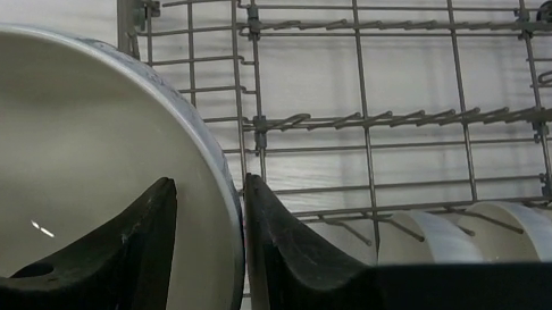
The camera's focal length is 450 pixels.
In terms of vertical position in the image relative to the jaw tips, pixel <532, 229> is further down.
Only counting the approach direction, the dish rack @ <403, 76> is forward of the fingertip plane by 268 mm.
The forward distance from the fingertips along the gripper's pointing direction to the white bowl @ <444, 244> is 62 mm.
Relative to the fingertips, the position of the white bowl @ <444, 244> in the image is lower.
